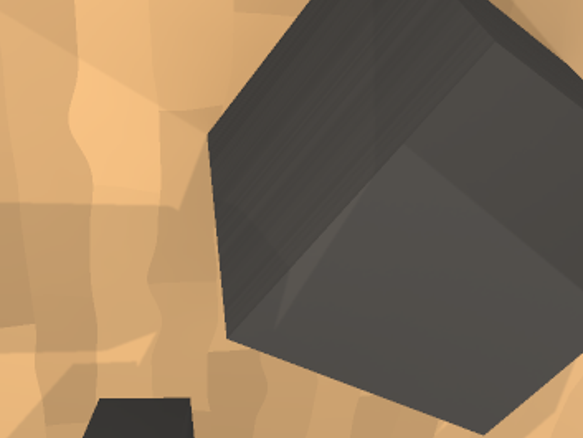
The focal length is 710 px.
The distance between the lens and the block located at (435, 195) is 0.079 m.
The distance between the lens and the point at (192, 164) is 0.127 m.
The distance between the lens and the point at (162, 20) is 0.110 m.
The distance between the lens and the point at (23, 265) is 0.136 m.
The distance between the lens and the point at (362, 238) is 0.081 m.
distance from the block located at (435, 195) to the point at (192, 164) is roughly 0.059 m
The direct distance between the point at (362, 238) and the point at (23, 265) works out to 0.080 m.
